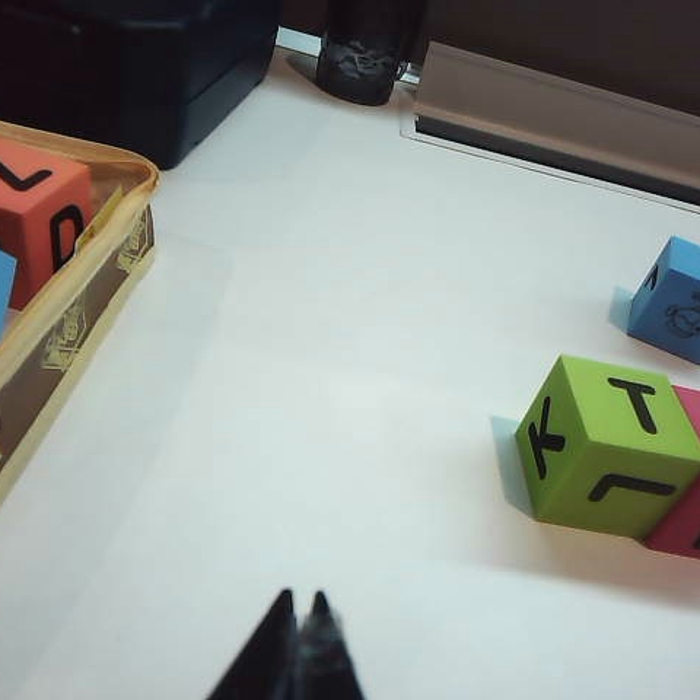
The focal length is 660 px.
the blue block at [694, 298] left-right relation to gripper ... Right.
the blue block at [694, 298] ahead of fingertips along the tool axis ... 0.29 m.
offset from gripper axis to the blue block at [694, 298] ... 0.20 m right, 0.08 m down.
